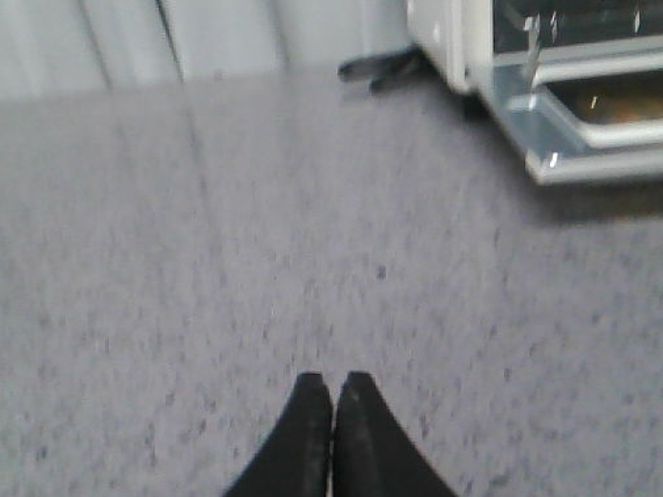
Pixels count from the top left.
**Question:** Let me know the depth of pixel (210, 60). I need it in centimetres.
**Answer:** Its depth is about 62.8 cm.

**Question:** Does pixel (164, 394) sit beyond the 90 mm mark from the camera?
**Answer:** yes

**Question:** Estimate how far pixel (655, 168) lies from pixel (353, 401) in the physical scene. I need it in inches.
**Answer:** 8.7 in or so.

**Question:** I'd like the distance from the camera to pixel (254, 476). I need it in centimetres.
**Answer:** Roughly 7.9 cm.

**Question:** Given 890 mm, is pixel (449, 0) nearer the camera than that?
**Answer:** yes

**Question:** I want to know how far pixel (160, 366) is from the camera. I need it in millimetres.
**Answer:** I'd estimate 238 mm.

